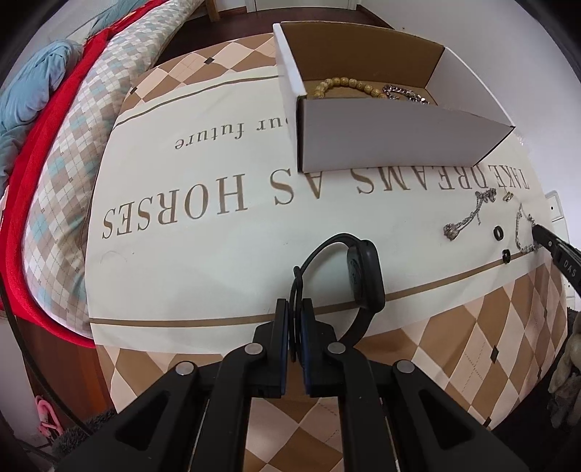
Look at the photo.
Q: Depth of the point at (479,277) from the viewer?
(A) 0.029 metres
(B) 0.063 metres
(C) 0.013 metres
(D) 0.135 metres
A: (D) 0.135 metres
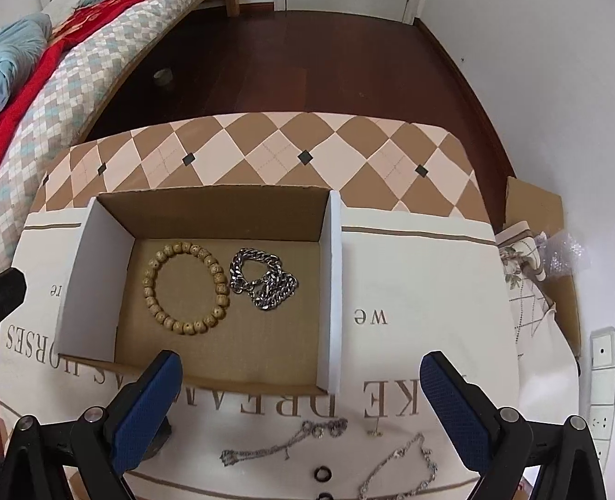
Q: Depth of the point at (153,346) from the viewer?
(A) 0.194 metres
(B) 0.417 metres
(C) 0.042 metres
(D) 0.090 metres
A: (A) 0.194 metres
